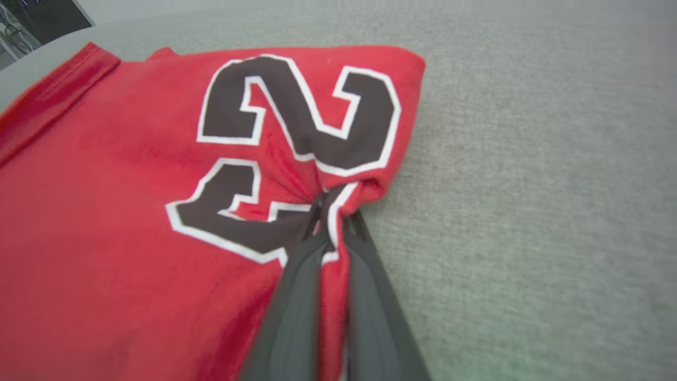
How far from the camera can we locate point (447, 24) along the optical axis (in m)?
0.187

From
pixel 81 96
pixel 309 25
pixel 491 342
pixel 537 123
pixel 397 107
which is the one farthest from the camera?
pixel 309 25

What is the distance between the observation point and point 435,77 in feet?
0.473

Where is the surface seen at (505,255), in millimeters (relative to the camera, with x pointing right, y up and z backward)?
(56, -23, -84)

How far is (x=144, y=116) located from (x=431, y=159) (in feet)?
0.456

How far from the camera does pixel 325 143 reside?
8.9cm

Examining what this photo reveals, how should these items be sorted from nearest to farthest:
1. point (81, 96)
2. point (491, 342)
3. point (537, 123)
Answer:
point (491, 342), point (537, 123), point (81, 96)

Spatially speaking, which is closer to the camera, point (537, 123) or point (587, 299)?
point (587, 299)

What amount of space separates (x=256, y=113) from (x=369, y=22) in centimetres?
15.5

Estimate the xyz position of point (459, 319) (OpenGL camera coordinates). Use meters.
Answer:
(0.036, -0.040, -0.076)

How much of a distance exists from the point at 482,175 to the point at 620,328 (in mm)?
61

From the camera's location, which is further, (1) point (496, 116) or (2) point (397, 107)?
(1) point (496, 116)

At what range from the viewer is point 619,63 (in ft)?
0.447

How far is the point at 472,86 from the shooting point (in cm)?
13.5

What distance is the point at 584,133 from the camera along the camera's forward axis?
0.354 ft

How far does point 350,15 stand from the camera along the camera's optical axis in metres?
0.222

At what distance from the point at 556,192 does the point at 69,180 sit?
0.214 metres

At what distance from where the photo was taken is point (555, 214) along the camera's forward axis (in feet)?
0.294

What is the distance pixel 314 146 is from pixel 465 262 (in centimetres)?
6.4

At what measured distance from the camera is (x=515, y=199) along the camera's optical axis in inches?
3.73

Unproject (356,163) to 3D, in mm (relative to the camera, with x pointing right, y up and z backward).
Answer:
(6, 8, -88)

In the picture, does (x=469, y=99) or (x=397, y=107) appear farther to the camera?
(x=469, y=99)
